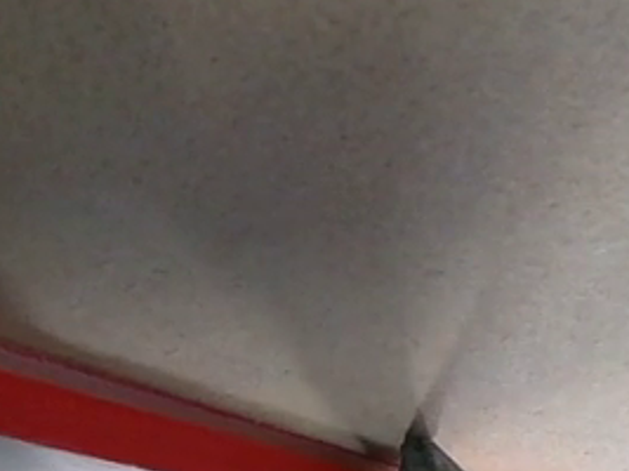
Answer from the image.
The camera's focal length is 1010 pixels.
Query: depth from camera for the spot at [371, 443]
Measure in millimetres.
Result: 148 mm
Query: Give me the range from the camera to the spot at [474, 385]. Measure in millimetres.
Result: 131 mm
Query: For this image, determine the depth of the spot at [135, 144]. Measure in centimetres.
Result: 8.0 cm
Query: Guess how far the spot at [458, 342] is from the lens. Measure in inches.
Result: 4.7 in
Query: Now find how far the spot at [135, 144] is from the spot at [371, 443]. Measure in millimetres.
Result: 81 mm
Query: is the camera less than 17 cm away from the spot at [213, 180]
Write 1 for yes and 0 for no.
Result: 1
